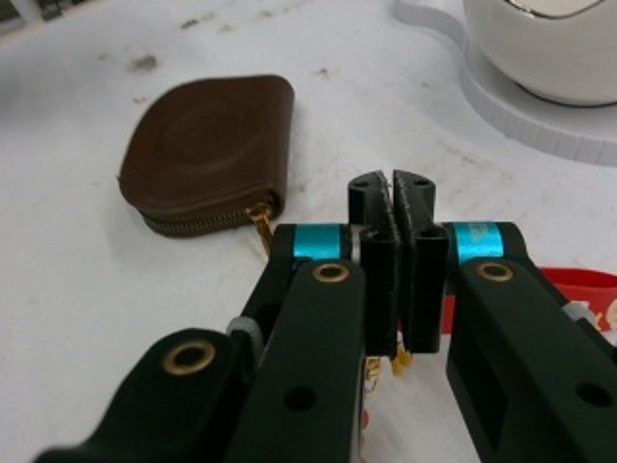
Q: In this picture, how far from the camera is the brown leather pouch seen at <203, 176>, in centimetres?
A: 20.3
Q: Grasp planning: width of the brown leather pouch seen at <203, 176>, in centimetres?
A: 8.5
